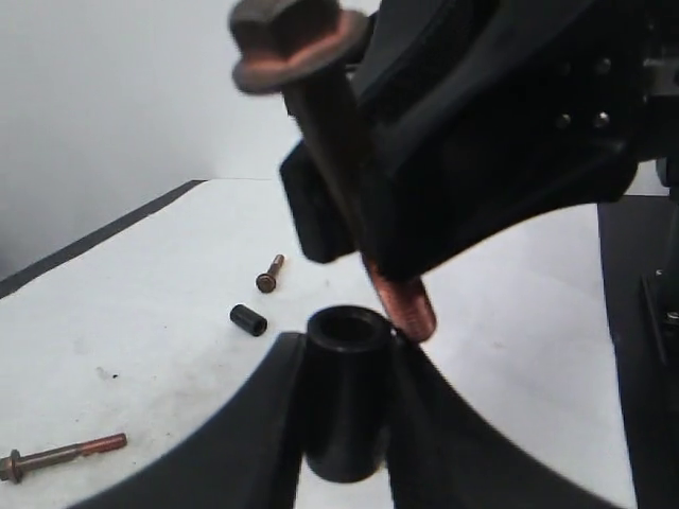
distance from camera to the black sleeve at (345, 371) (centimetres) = 10.2
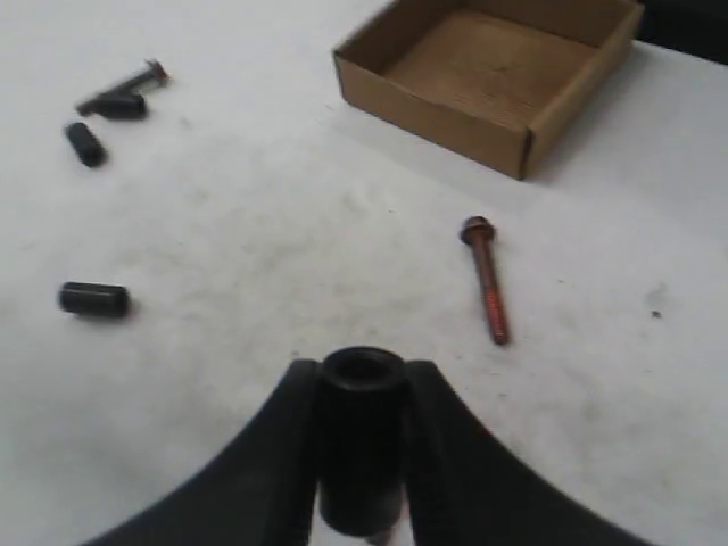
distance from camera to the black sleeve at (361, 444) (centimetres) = 10.3
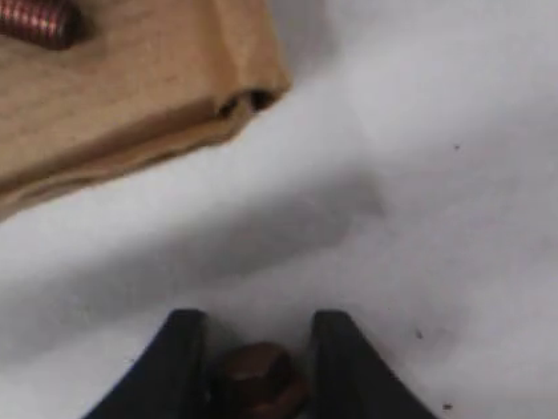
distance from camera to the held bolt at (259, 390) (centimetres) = 11.4
